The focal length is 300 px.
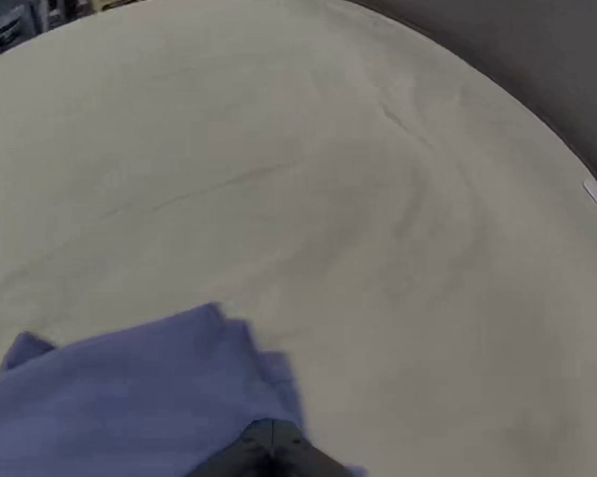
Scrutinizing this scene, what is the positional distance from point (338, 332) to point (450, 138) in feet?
0.926

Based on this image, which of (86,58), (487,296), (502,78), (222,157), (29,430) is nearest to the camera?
(29,430)

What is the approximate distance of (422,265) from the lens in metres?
0.203

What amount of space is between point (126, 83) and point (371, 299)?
376 millimetres

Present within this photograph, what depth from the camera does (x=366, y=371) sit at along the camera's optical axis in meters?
0.155

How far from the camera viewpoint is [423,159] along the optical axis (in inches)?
11.15

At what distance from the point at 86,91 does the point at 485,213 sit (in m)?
0.477

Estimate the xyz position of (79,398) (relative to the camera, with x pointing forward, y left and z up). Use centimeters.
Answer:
(10.0, 10.0, -6.9)

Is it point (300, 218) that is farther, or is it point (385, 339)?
point (300, 218)

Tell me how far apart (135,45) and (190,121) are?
31.5cm

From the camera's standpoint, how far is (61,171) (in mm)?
217

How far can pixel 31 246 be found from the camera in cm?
16.9

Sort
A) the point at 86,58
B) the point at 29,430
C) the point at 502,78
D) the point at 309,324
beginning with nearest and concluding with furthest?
the point at 29,430 < the point at 309,324 < the point at 86,58 < the point at 502,78

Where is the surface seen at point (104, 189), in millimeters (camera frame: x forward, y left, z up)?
(208, 151, 45)

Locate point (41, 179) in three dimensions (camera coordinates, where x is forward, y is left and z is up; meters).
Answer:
(0.210, 0.230, 0.067)

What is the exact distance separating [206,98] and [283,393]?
0.294 m

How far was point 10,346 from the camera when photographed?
0.409ft

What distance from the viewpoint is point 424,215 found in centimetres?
23.4

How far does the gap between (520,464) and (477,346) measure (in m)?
0.092

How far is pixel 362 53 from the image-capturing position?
17.76 inches

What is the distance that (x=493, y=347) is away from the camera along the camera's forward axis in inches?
6.89

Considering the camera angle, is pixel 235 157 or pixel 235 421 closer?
pixel 235 421
